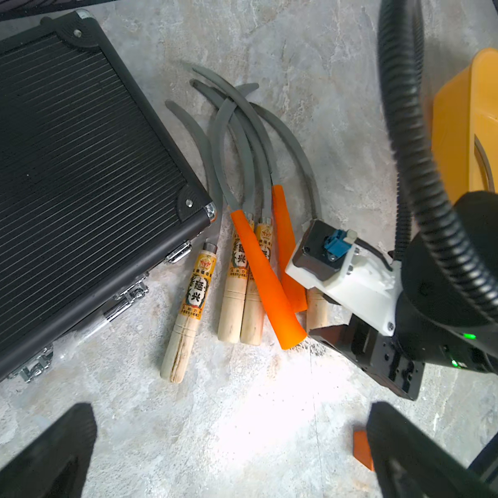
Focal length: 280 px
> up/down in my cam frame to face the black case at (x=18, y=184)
up
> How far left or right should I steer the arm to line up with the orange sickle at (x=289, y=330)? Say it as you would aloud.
right: fifty-nine millimetres
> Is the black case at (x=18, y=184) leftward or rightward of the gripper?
left
